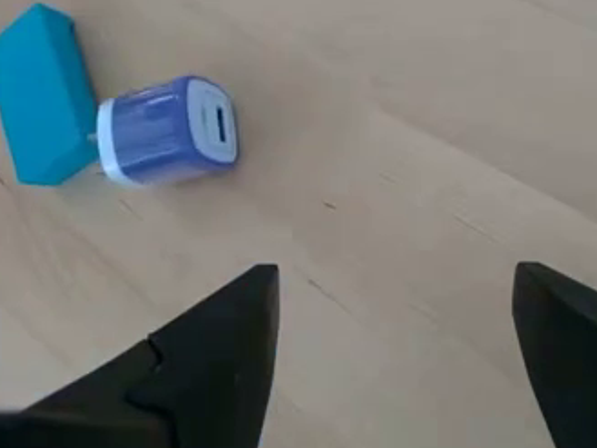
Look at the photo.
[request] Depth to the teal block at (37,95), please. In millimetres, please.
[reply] 230 mm
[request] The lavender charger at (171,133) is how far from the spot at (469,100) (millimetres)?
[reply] 90 mm
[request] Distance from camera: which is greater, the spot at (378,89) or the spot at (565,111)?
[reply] the spot at (378,89)
